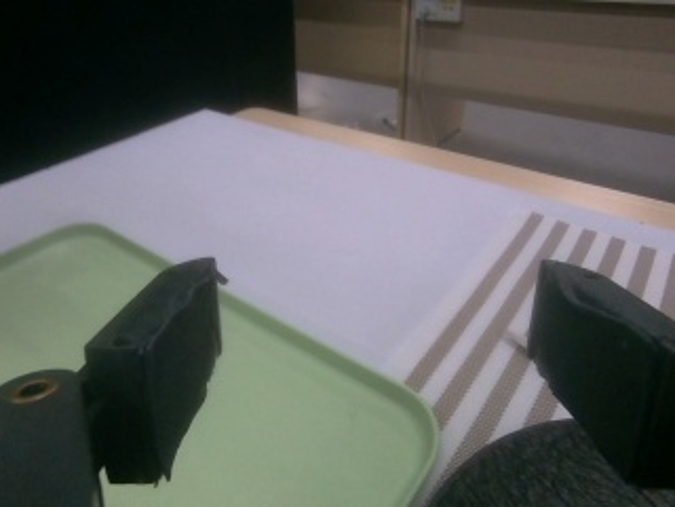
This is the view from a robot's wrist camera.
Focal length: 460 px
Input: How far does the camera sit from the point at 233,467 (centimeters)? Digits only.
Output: 23.2
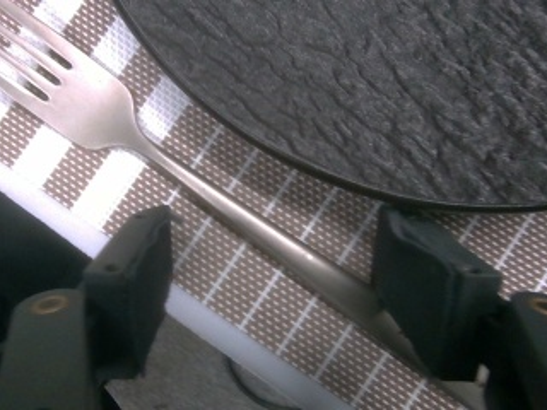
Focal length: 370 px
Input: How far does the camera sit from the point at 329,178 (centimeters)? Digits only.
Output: 8.9
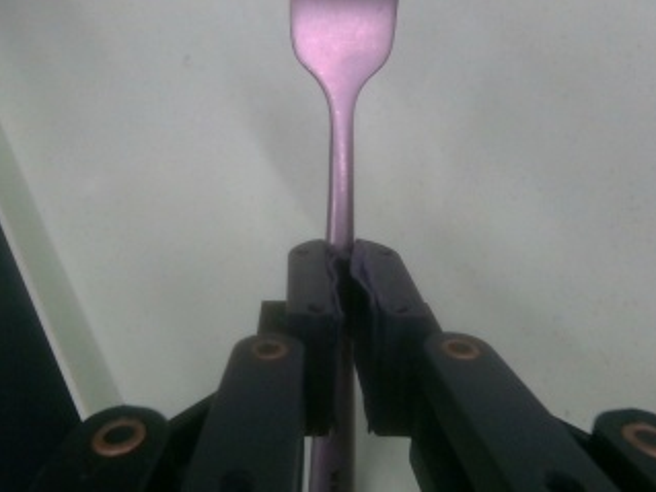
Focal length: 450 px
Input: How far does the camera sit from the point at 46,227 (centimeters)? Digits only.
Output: 16.9
